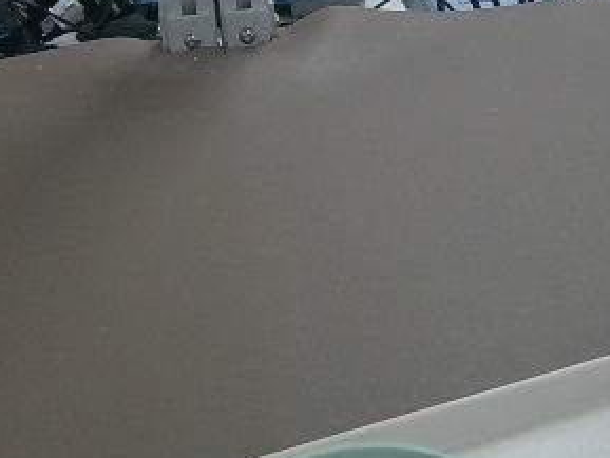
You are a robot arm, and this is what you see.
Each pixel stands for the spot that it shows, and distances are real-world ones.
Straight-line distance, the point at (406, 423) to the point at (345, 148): 19.6 cm.
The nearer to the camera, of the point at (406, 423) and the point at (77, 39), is the point at (406, 423).
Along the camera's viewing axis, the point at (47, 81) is 57.2 cm out.
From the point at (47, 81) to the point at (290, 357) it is 28.9 cm.
